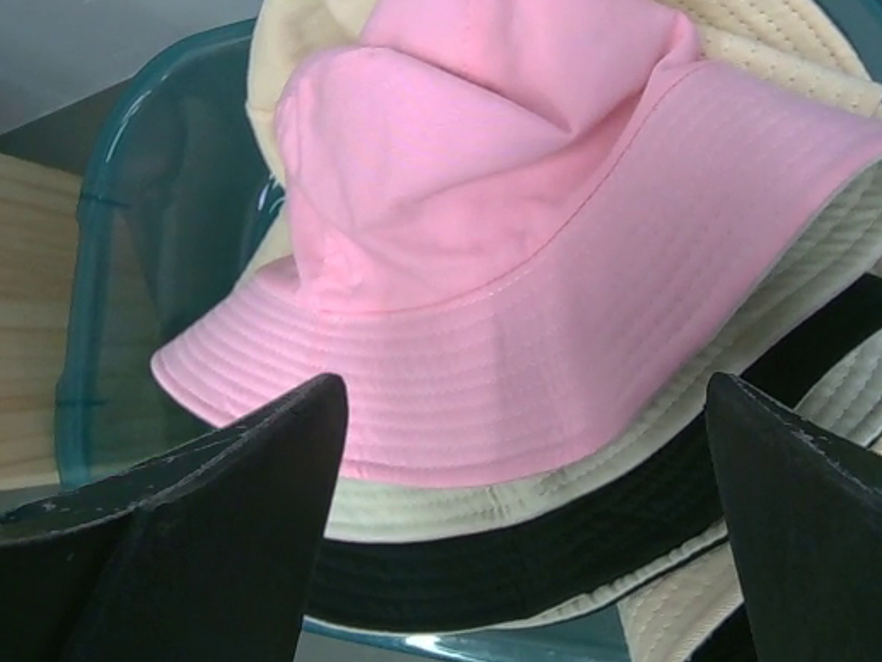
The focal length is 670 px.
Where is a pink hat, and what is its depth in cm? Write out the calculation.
Pixel: (539, 198)
Opposite edges: (435, 485), (672, 8)
Apparent size = √((672 - 435)² + (485 - 8)²) = 533 px
Physical size ≈ 15.6 cm
Distance = focal length × physical size / apparent size = 670 × 15.6 / 533 = 19.6 cm
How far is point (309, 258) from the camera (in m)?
0.26
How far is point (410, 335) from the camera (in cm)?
22.2
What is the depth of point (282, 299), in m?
0.26
